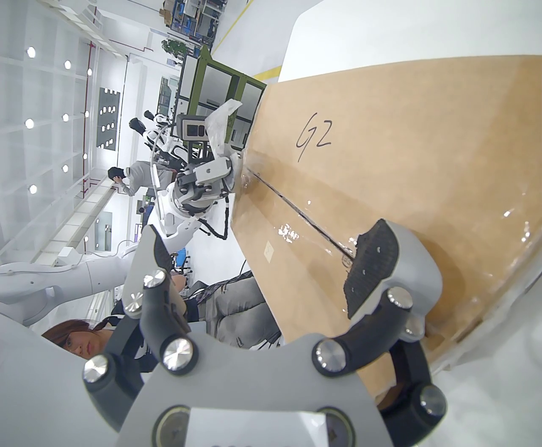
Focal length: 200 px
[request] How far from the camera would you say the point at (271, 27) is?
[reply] ~2233 mm
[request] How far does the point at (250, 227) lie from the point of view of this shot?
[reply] ~281 mm
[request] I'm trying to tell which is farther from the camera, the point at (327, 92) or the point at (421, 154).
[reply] The point at (327, 92)
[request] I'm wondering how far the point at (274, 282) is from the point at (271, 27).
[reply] ~3092 mm
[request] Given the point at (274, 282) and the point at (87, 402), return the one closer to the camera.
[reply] The point at (274, 282)
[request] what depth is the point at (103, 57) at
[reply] ~4901 mm
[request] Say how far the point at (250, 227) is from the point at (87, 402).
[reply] ~395 mm
